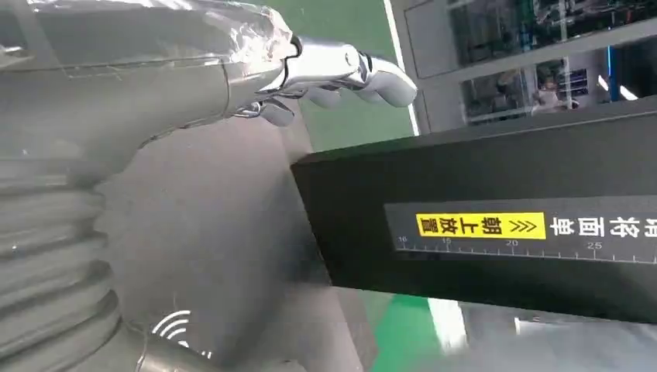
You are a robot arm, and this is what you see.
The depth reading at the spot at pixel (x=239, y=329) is 10.4 inches.
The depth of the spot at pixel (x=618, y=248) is 8.0 inches.
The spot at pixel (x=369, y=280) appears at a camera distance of 13.0 inches.
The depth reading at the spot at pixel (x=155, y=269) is 8.4 inches.
